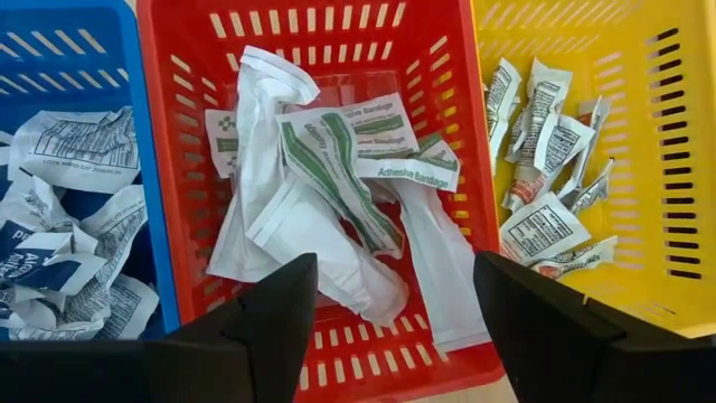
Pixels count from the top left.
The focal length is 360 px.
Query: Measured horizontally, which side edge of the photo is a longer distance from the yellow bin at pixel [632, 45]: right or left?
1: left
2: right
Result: 1
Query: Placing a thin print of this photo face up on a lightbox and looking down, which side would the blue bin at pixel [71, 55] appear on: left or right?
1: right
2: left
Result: 2
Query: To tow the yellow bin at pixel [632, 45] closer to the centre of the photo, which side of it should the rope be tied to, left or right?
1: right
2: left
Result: 2
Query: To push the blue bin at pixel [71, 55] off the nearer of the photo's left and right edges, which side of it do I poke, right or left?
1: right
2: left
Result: 1
